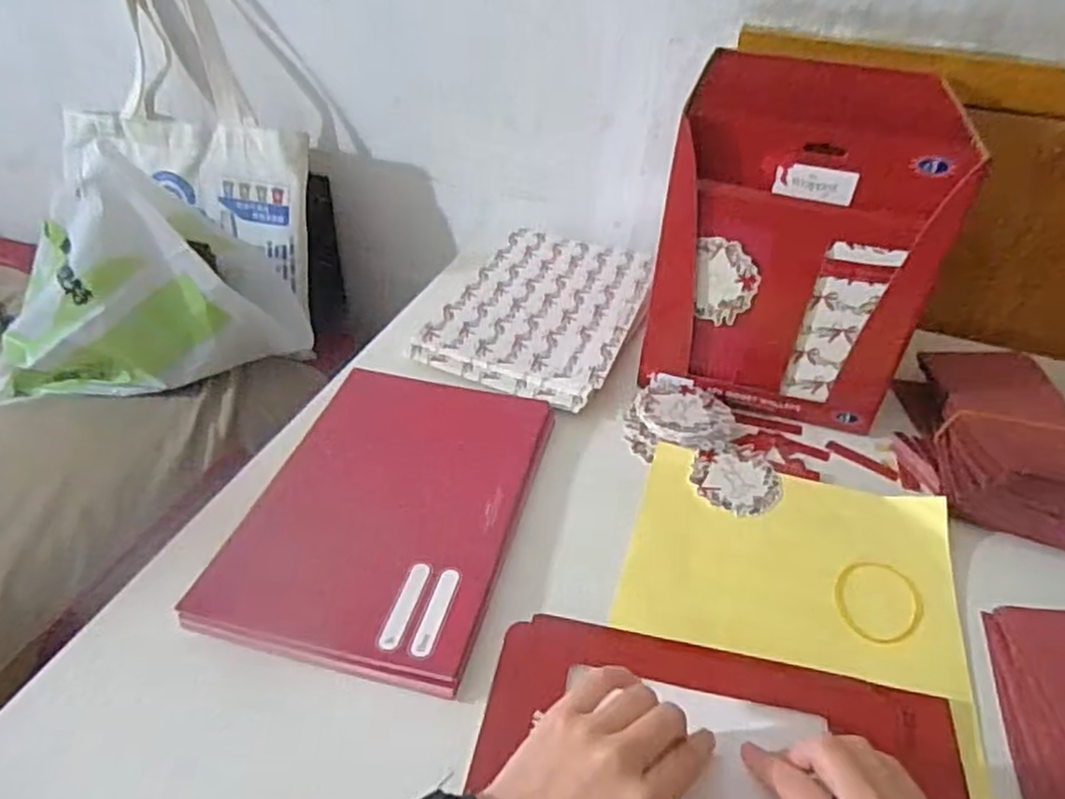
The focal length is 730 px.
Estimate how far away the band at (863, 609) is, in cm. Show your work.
Edge pixels: (834, 602), (922, 602)
True span: about 5.9 cm
Span in the image = 922 - 834 = 88 px
Depth = focal length * true span / span in the image = 730 * 5.9 / 88 = 48.9 cm
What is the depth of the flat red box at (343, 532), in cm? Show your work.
Edge pixels: (414, 379), (314, 662)
True span: about 21.6 cm
Span in the image = sqrt((414 - 314)^2 + (662 - 379)^2) = 300 px
Depth = focal length * true span / span in the image = 730 * 21.6 / 300 = 52.6 cm
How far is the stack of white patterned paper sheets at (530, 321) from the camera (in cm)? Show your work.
Edge pixels: (424, 324), (604, 384)
True span: about 19.2 cm
Span in the image = sqrt((604 - 424)^2 + (384 - 324)^2) = 190 px
Depth = focal length * true span / span in the image = 730 * 19.2 / 190 = 73.8 cm
